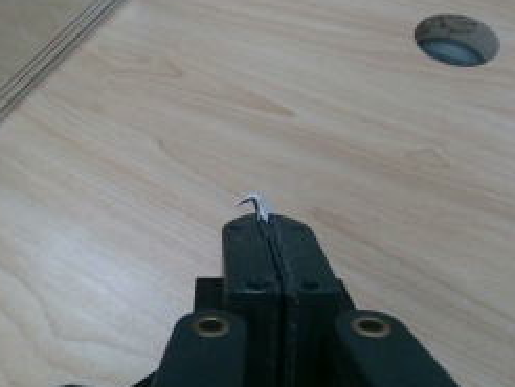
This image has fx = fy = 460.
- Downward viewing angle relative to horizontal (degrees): 56
